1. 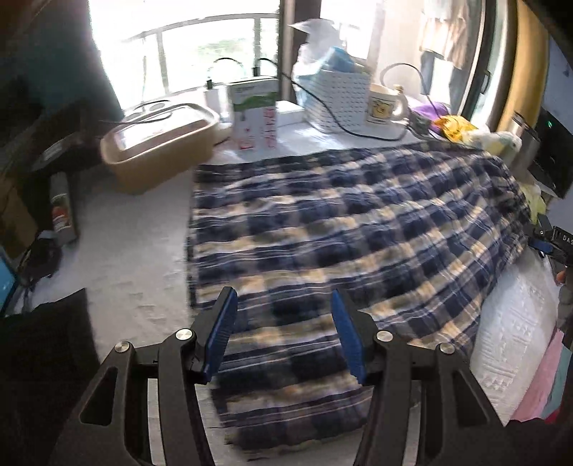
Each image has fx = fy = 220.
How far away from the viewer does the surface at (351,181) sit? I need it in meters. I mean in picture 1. 0.239 meters
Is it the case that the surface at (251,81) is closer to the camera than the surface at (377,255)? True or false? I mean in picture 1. false
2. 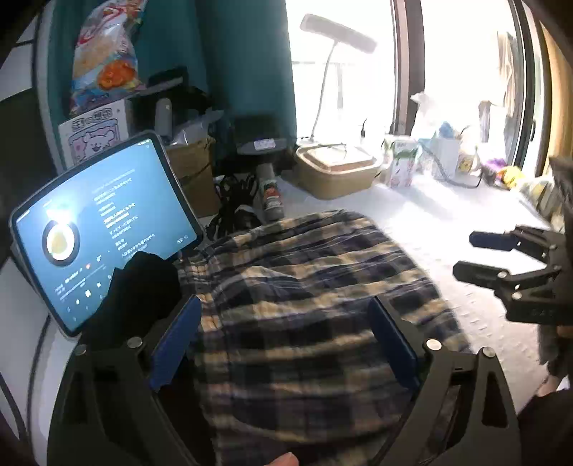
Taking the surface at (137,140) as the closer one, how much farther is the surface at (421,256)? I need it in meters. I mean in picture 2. 0.066 meters
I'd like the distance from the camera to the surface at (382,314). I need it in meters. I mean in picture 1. 0.153 meters
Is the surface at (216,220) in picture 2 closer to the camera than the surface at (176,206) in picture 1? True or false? false
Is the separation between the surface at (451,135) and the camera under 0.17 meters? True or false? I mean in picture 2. false
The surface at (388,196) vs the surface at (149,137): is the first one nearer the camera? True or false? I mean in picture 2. false
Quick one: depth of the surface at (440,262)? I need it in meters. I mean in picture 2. 0.247 meters
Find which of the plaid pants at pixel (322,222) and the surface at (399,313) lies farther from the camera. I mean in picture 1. the plaid pants at pixel (322,222)
